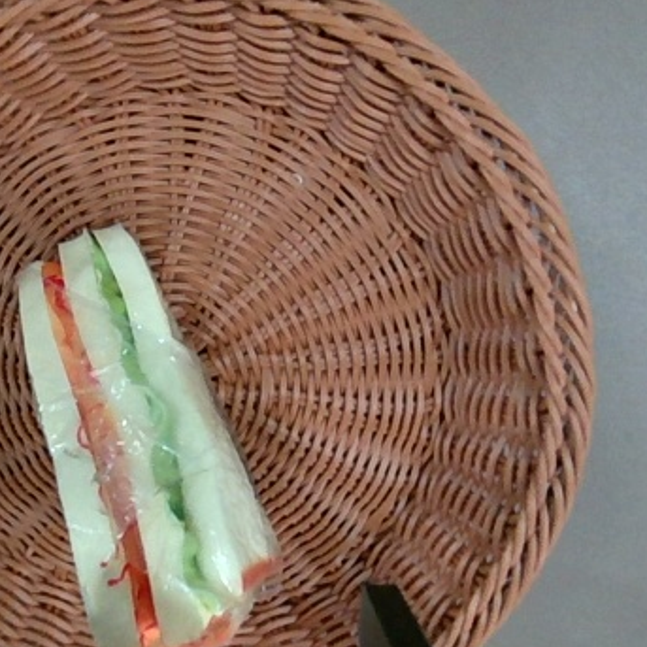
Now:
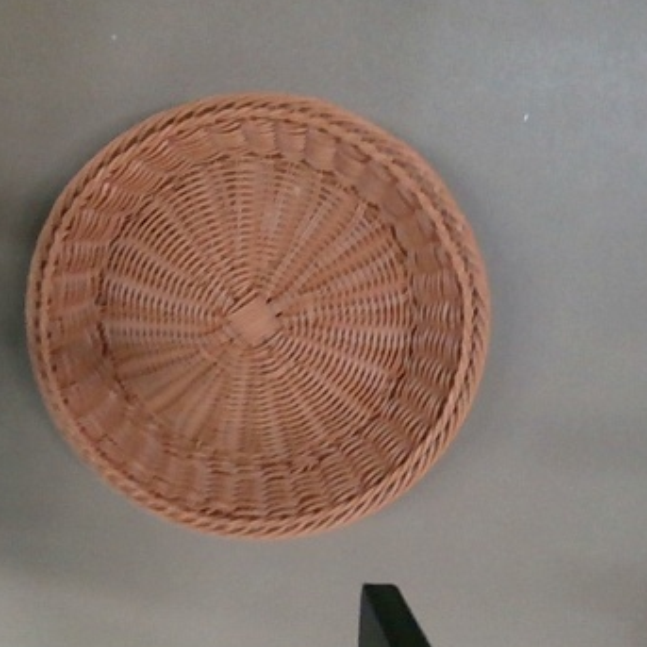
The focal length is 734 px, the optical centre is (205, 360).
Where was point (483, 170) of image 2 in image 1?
[609, 233]
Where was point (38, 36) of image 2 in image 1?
out of view
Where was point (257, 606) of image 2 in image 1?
out of view
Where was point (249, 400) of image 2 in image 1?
hidden
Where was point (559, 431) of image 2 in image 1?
out of view
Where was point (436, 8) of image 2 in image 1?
out of view
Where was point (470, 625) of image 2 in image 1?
out of view
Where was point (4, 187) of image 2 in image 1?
out of view
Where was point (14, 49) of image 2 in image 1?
out of view
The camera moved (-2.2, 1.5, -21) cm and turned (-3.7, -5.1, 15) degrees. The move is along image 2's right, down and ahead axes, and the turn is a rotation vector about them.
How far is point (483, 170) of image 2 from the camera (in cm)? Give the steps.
Match in image 1: (609, 233)
Lens distortion: small
With the camera's turn undone = (609, 233) rotated by (3.7, 5.1, -15) degrees = (649, 59)
Disparity in x = 649 - 483 = 166 px
Pixels from centre = 649 - 205 = 444 px
Depth = (focal length · move right - pixels from centre · move ahead) / disparity = (734 · (-2.2) - 444 · (-21)) / 166 = (-1614.8 - (-9324)) / 166 = 7709.2 / 166 = 46.4 cm
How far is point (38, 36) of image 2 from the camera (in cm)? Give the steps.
Match in image 1: out of view, so can't triangulate
Depth ≈ 47.7 cm
